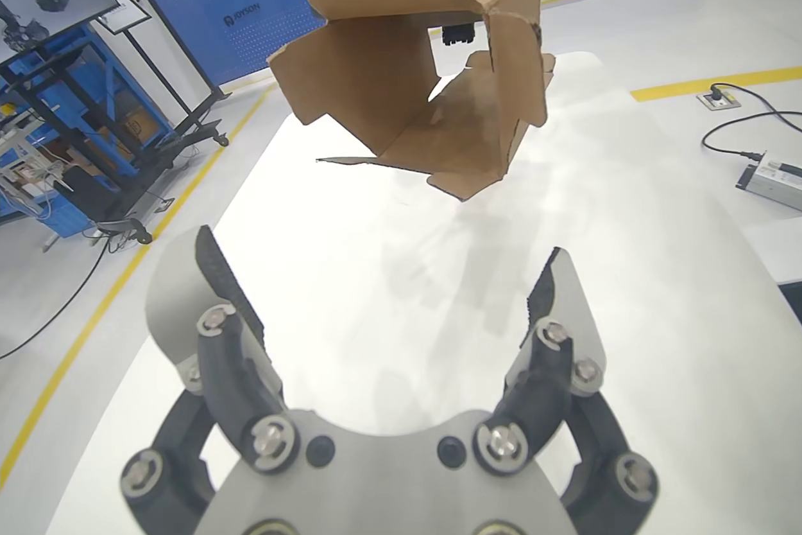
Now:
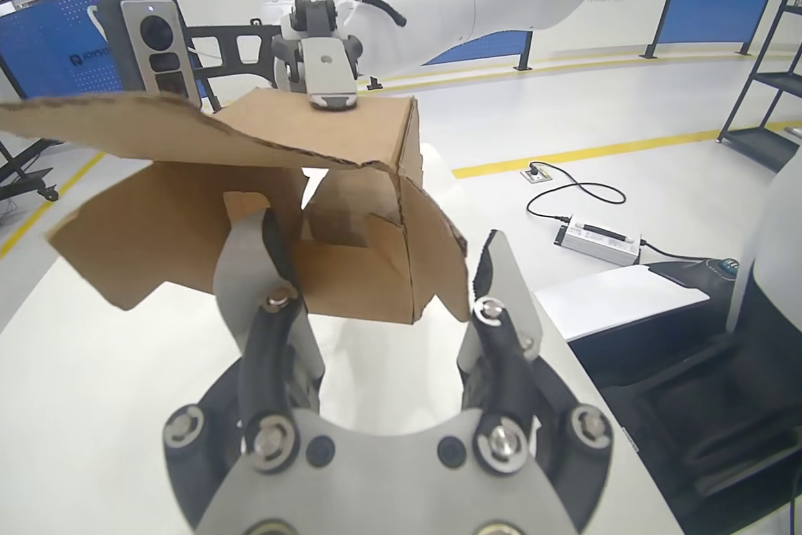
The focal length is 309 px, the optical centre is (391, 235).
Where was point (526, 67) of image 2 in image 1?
out of view
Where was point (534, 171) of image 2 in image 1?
[716, 95]
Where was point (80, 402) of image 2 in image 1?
[280, 274]
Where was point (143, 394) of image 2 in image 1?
[326, 270]
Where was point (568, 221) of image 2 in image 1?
[759, 158]
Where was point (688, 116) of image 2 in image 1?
out of view
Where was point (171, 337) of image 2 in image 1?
[343, 231]
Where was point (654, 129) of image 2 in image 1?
out of view
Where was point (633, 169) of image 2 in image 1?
out of view
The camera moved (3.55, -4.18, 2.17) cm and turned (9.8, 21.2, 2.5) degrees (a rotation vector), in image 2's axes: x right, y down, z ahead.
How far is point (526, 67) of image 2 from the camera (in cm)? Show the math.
Same point in image 1: out of view, so can't triangulate
Estimated depth ≈ 290.5 cm
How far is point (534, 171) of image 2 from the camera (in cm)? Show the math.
Same point in image 1: (716, 95)
Lens distortion: too large to triangulate
Estimated depth ≈ 161.0 cm
